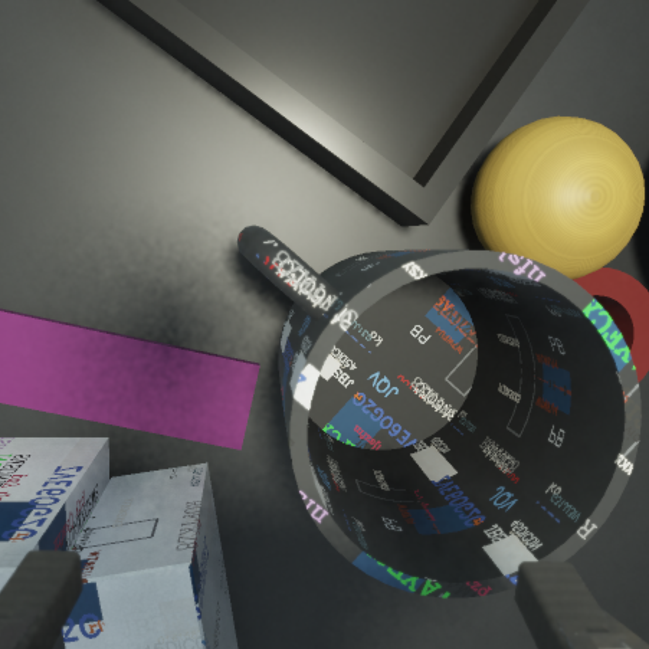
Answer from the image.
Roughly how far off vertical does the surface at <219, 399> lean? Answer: ~90 degrees
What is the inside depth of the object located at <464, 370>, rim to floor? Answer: ~10 cm
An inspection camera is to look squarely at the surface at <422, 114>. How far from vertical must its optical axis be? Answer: ~0 degrees
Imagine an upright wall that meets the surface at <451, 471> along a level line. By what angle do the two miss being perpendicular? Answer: ~89 degrees
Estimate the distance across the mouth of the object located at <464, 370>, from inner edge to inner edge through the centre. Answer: ~8 cm
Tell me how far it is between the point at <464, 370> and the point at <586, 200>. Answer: ~9 cm
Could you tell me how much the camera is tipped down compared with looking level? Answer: ~80 degrees
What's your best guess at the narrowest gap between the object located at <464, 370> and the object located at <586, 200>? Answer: ~1 cm
